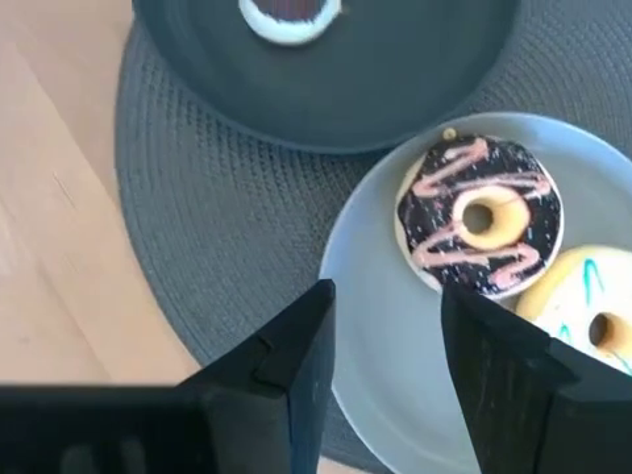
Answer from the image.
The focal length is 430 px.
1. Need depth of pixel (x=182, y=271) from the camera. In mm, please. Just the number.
229
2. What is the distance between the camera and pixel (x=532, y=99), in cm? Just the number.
23
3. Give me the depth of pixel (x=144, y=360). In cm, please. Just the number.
23
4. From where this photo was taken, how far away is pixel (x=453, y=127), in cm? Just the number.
21
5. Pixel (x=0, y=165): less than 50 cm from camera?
Yes.
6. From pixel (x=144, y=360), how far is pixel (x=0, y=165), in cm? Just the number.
13
